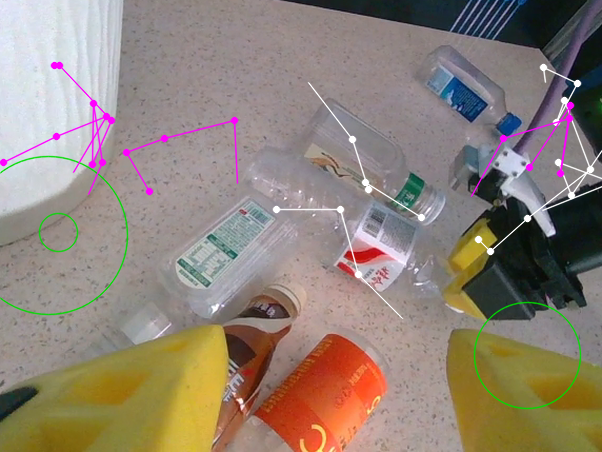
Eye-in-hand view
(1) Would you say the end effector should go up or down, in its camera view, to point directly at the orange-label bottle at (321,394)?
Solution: Down
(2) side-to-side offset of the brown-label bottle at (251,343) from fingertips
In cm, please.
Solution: Left 5.6 cm
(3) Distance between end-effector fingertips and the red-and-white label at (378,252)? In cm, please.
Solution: 24.7 cm
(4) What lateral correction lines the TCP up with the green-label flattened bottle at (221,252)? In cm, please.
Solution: Left 7.9 cm
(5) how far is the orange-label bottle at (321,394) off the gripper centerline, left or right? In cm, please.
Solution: Left 0.9 cm
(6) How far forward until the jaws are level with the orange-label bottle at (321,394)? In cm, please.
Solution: 10.5 cm
